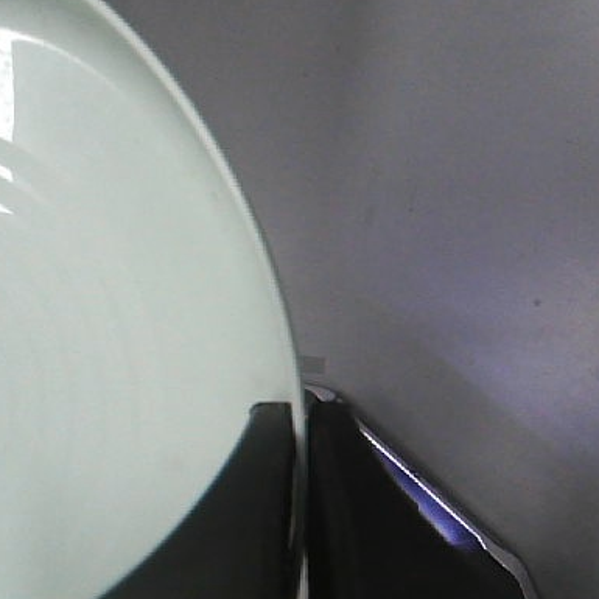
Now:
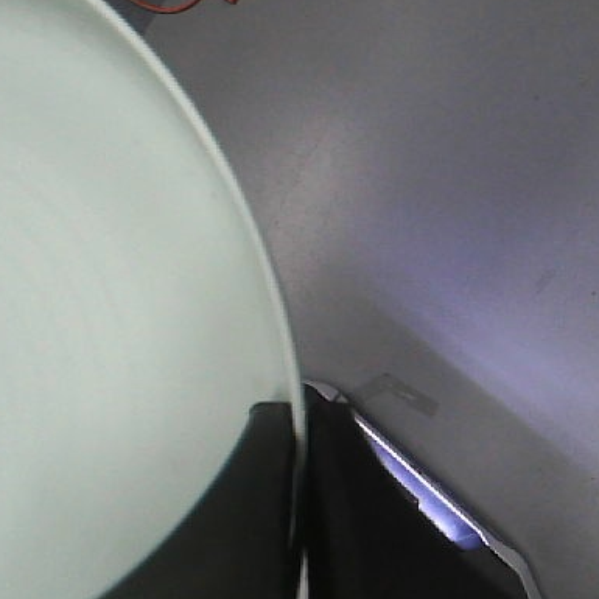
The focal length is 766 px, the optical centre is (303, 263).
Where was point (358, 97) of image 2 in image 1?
hidden
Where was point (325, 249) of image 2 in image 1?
hidden
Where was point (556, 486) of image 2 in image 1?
[445, 385]
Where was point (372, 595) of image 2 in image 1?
on the gripper
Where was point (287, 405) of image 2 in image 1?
on the gripper
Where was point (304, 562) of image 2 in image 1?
on the gripper
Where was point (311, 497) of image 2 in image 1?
on the gripper
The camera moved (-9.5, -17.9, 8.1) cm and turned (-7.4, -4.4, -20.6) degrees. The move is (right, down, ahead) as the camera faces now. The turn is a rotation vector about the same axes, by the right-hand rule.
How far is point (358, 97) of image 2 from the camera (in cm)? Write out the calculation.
In image 1: hidden, so can't triangulate
Depth ≈ 120.2 cm
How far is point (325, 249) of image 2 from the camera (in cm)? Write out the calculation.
In image 1: hidden, so can't triangulate
Depth ≈ 117.4 cm
